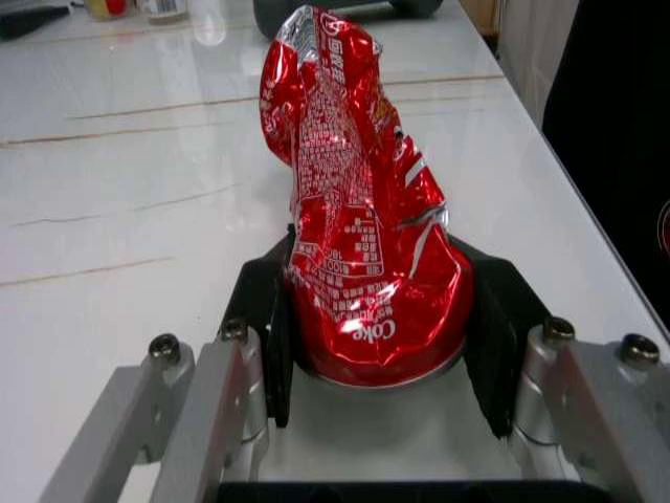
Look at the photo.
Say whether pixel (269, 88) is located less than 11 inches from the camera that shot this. Yes.
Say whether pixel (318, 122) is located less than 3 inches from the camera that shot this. No.
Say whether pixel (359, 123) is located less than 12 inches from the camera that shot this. Yes.
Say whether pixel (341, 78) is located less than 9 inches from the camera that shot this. Yes.
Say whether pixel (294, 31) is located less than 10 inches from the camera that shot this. Yes.
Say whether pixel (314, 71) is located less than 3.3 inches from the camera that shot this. No.
